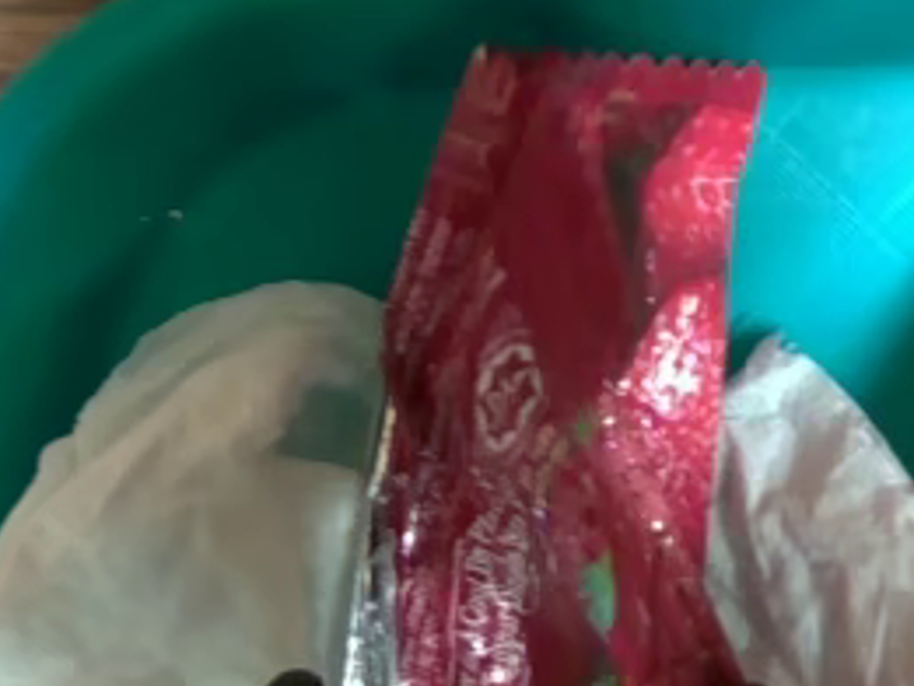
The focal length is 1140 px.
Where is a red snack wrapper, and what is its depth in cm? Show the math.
Pixel: (558, 302)
Edge pixels: (381, 498), (706, 514)
Size in pixels = √((706 - 381)² + (514 - 498)²) = 325 px
Physical size ≈ 2.4 cm
Depth = focal length · physical size / size in pixels = 1140 · 2.4 / 325 = 8.4 cm
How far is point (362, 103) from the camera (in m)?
0.102
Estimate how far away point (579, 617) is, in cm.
8.2
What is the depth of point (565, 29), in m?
0.093
